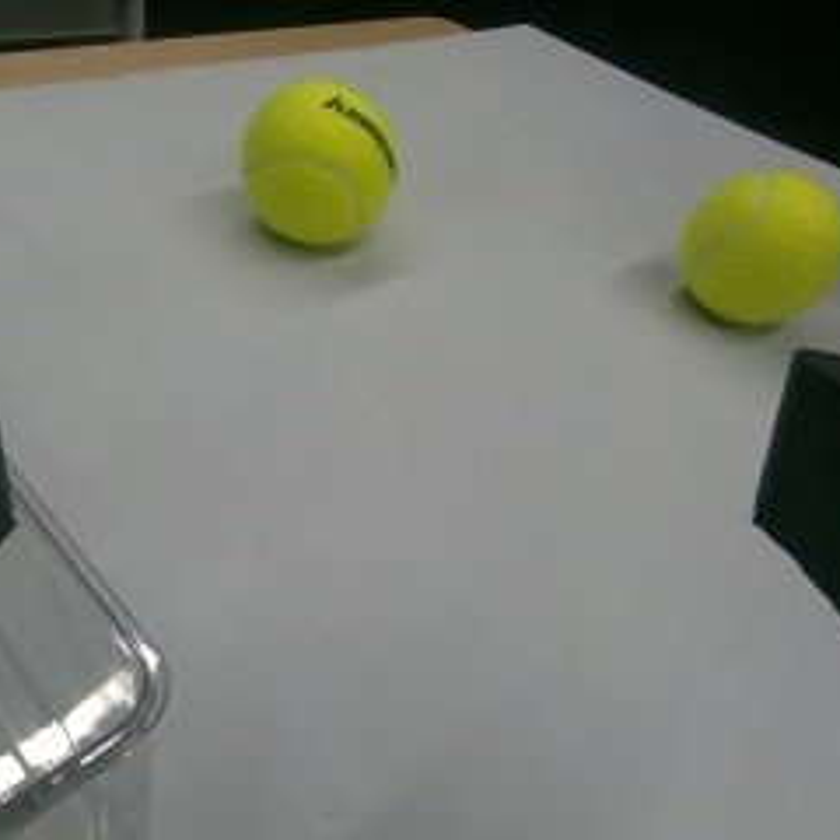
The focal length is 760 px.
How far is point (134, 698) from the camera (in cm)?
10.2
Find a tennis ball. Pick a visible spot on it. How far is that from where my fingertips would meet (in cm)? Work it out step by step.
Where the fingertips would meet: at (380, 387), depth ≈ 10.8 cm
Tennis ball: at (316, 138), depth ≈ 29.4 cm
Ahead = object depth - fingertip depth = 29.4 - 10.8 = 18.6 cm
Right of the fingertips ≈ -1.6 cm
Down from the fingertips ≈ -10.5 cm
Total distance = √(ahead² + right² + down²) = √(18.6² + (-1.6)² + (-10.5)²) = 21.4 cm
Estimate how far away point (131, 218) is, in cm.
32.9
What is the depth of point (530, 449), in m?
0.263
